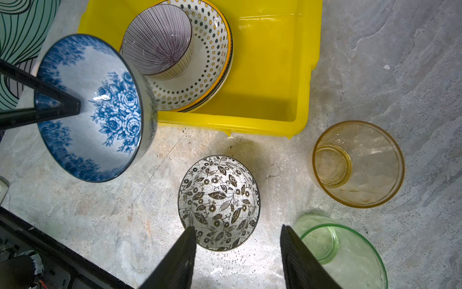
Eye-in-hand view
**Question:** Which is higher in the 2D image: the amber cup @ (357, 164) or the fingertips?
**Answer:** the amber cup @ (357, 164)

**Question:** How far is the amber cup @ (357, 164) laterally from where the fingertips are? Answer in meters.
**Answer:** 0.181 right

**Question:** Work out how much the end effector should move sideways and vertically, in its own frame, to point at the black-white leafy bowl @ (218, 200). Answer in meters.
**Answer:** 0.029 left / 0.114 down

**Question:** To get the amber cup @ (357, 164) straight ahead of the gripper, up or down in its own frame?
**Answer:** down

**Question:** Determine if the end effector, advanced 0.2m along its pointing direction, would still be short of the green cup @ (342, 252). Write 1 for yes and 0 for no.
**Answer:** 0

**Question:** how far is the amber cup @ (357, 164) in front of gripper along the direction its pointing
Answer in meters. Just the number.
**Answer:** 0.140

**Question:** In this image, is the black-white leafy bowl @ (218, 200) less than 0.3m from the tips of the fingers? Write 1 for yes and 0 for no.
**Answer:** 1

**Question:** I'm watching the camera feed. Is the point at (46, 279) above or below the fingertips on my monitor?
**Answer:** below

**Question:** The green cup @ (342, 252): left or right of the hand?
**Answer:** right

